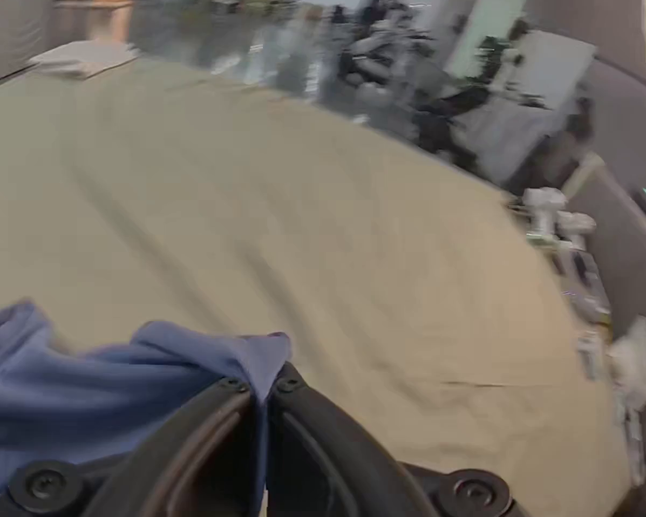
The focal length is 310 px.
Determine whether the folded white cloth located at (80, 57) or pixel (344, 362) is closer to the camera.
pixel (344, 362)
what's the gap in depth from pixel (366, 401) to pixel (516, 375)
Give it in centimetres. Leave out the unit.
12.7
Compute the norm of the vector from pixel (516, 375) to pixel (344, 362). Give it in centimetres. Leave out the unit.
32.9
Need depth of pixel (223, 209) from the camera. Give it in centimetres. Leave out the unit.
39.6
Camera-to-pixel (202, 202) range, in centimetres? Leave out the unit.
38.8
